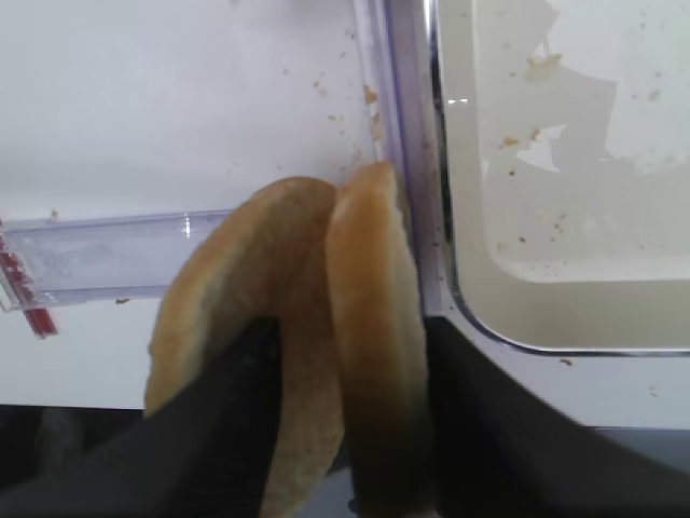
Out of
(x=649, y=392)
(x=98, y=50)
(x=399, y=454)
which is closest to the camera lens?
(x=399, y=454)

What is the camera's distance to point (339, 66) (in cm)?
15.8

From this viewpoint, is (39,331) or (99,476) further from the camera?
(39,331)

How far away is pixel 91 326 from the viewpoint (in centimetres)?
23.3

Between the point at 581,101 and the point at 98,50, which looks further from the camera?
the point at 98,50

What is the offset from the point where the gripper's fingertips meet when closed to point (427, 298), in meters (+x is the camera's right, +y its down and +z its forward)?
(0.028, -0.005, 0.069)

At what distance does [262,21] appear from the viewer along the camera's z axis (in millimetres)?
156

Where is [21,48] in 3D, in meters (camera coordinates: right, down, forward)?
(-0.106, -0.061, 0.174)

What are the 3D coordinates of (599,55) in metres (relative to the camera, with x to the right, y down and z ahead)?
(0.067, -0.047, 0.141)

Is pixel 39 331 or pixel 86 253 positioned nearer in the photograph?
pixel 86 253

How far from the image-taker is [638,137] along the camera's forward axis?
0.15 meters

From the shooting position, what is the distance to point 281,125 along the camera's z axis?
0.17 m

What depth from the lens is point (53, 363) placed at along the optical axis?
0.821 ft

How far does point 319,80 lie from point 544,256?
0.09 metres

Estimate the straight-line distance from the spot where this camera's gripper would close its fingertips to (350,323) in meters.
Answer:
0.04

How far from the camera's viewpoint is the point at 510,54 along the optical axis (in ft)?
0.48

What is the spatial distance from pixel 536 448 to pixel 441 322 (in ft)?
0.16

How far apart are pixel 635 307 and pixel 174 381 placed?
5.46 inches

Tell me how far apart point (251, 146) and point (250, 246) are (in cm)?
6.9

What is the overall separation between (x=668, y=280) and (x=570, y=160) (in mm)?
53

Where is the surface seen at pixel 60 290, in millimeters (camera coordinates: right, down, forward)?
(-121, 24, 225)

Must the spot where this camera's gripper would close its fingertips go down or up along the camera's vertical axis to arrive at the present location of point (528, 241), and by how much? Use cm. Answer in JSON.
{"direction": "up", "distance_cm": 2.6}

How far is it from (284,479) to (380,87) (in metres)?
0.11

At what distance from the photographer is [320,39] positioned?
155 millimetres

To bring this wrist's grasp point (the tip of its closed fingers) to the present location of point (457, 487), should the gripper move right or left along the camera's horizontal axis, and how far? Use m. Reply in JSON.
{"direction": "right", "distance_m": 0.018}

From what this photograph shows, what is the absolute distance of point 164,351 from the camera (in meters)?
0.10

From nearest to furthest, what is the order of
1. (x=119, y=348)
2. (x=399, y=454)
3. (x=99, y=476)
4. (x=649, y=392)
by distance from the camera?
(x=99, y=476), (x=399, y=454), (x=649, y=392), (x=119, y=348)
